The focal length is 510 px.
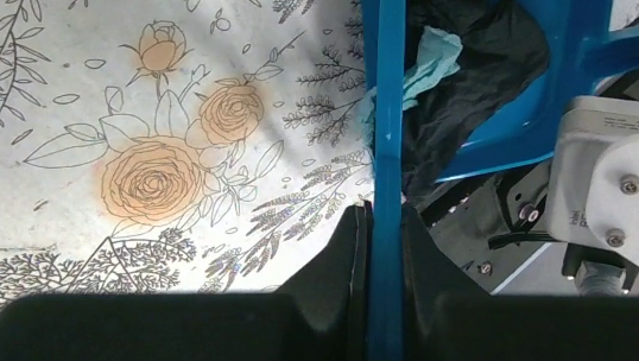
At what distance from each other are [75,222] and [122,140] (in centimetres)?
3.8

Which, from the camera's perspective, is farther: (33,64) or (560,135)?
(33,64)

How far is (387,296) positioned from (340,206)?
17.8cm

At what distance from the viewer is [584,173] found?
135mm

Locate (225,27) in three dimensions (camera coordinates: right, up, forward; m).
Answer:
(-0.035, 0.058, 0.197)

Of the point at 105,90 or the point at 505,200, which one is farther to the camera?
the point at 505,200

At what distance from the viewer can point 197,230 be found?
241mm

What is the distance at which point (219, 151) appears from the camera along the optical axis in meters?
0.22

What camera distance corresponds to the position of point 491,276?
387 mm

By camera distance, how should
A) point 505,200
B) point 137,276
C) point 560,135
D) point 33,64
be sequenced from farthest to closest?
point 505,200
point 137,276
point 33,64
point 560,135

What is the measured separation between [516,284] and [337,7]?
306mm

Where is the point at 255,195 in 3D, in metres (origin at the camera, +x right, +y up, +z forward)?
(-0.029, -0.007, 0.246)

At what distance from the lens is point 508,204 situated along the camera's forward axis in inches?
13.30

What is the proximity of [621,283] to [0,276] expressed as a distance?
0.22 meters

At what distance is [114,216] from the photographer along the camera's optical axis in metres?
0.22

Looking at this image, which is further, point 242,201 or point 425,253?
point 242,201

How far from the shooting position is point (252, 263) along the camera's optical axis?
26.8 cm

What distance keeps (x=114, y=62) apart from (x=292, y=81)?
7.0 cm

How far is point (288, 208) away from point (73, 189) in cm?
9.4

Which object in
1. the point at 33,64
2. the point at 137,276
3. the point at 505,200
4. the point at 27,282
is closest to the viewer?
the point at 33,64

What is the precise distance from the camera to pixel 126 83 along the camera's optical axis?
0.19 meters

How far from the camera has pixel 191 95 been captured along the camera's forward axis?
205 mm

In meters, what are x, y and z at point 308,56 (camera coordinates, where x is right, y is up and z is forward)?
(-0.004, 0.053, 0.219)
